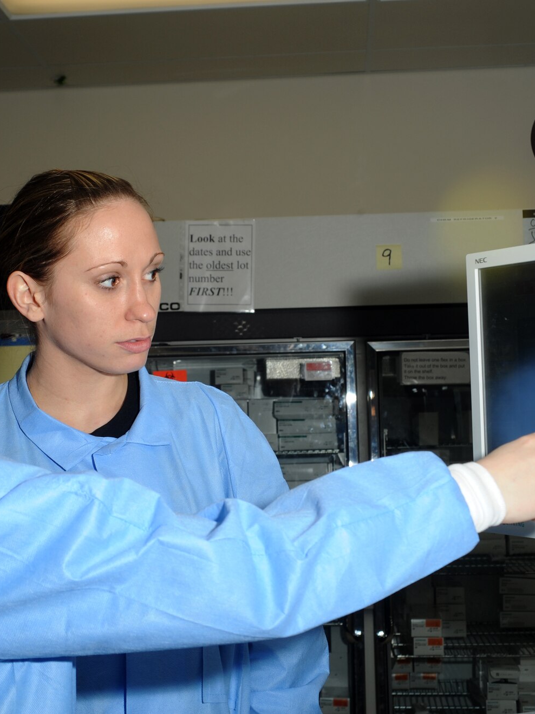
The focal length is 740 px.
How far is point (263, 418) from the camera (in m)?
3.29
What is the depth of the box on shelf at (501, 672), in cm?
311.1
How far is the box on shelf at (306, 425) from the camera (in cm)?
326.2
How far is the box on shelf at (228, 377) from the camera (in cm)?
333.4
